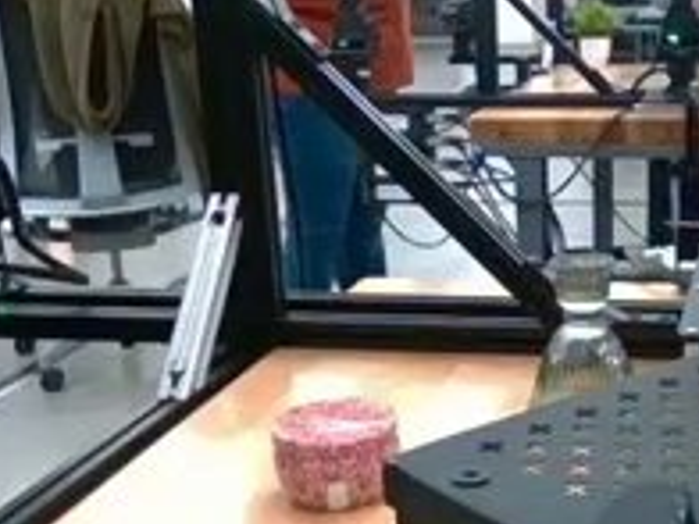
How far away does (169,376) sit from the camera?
0.74m

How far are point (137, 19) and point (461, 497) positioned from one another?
231.4cm

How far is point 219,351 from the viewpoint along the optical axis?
0.81 m

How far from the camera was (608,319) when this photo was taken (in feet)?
2.51

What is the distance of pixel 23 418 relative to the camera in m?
2.90

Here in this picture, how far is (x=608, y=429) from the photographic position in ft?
0.92

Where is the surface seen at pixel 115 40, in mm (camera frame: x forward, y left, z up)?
(2470, 446, 436)

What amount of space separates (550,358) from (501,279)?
0.343 ft

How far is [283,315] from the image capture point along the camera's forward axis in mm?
833

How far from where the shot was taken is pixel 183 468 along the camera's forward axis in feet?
2.08

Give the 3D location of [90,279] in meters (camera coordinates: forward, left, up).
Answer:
(0.968, 0.197, -0.016)

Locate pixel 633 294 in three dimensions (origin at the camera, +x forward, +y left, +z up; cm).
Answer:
(80.8, -20.5, -2.2)

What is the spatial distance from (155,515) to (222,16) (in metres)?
0.33

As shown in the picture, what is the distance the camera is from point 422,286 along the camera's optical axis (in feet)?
2.97

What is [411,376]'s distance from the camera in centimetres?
75.1
